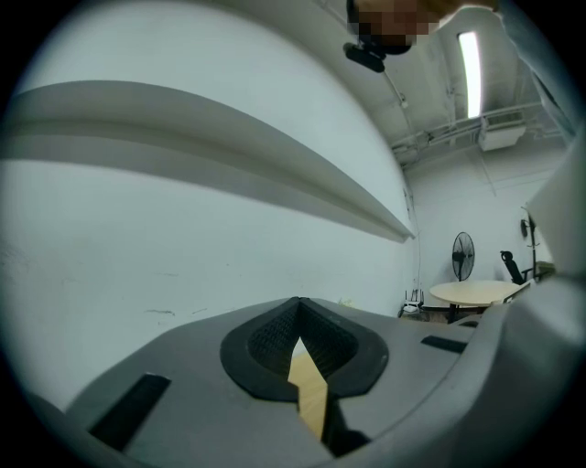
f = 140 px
The depth of pixel <229, 272> is 364 millimeters.
In this image, the depth of pixel <265, 219> is roughly 459 millimeters.
Pixel <349, 260> is at a depth of 771 millimeters.
Between pixel <362, 236> and pixel <309, 148>, the one lying at greater depth is pixel <362, 236>.
Pixel <392, 259> and pixel <204, 234> differ in depth, and the closer of them is pixel <204, 234>.
From pixel <349, 260> to pixel <392, 259> it is 1040 millimeters.
